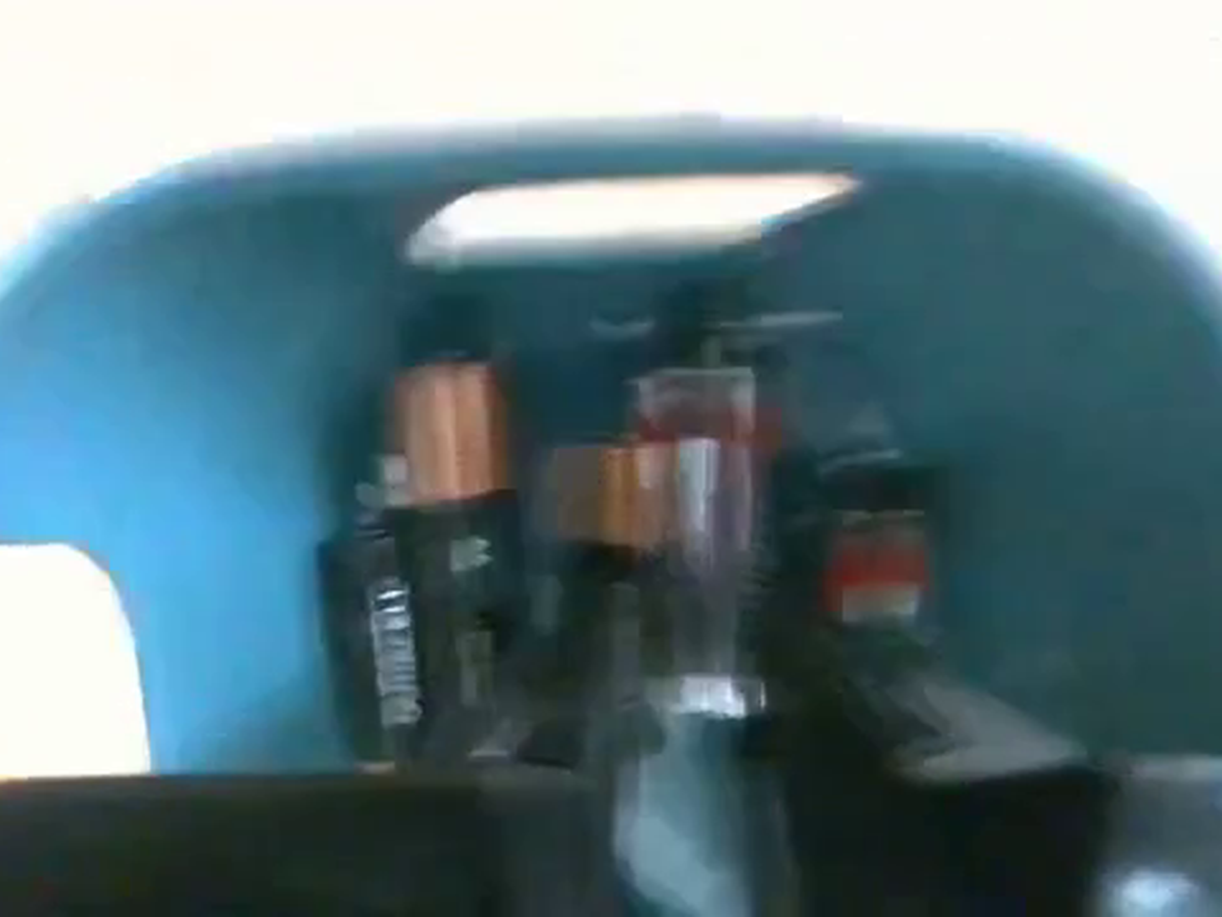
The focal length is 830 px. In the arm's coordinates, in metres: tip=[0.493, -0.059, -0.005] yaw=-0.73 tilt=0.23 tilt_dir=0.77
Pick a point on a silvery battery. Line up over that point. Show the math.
Silvery battery: pixel (693, 635)
Going straight down, the gripper lands at: (688, 592)
Error right in the image ≈ 0.001 m
Error up in the image ≈ -0.006 m
Image right, in the arm's axes = (cos(yaw), sin(yaw)) = (cos(-0.73), sin(-0.73)) = (0.745, -0.667)
Image up, in the arm's axes = (-sin(yaw), cos(yaw)) = (0.667, 0.745)
Move = error right * image right + error up * image up = 0.001 * (0.745, -0.667) + (-0.006) * (0.667, 0.745) = (-0.003, -0.005) m
Target = tip + move = (0.493, -0.059) + (-0.003, -0.005) = (0.490, -0.064) m
Distance to move = sqrt((-0.003)^2 + (-0.005)^2) = 0.006 m
Already lined up (within 0.02 m)? 0.006 < 0.02, so yes
